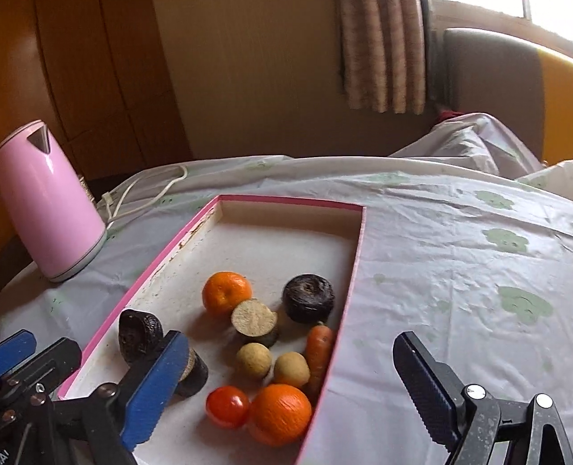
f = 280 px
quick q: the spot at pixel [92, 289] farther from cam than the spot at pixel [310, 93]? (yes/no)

No.

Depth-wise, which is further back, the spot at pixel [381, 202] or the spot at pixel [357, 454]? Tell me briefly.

That would be the spot at pixel [381, 202].

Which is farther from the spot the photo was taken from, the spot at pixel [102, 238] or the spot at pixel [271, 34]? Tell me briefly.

I'd go with the spot at pixel [271, 34].

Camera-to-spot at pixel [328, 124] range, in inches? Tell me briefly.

Estimated at 48.6 inches.

